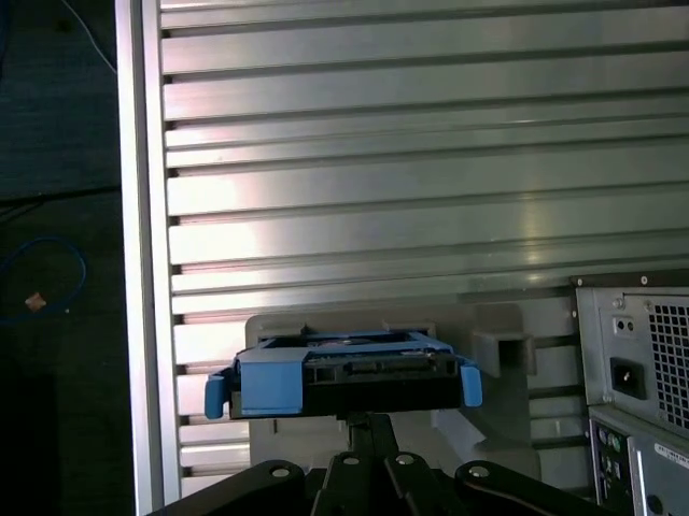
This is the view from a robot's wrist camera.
depth diff the surface at (222, 323) - the disk at (345, 376) = 15.4cm.
depth diff the surface at (2, 366) - the surface at (235, 268) = 78.9cm.
the surface at (221, 172) z-depth = 34.6cm.
est. distance the surface at (222, 323) to the disk at (345, 376) = 18.2cm.
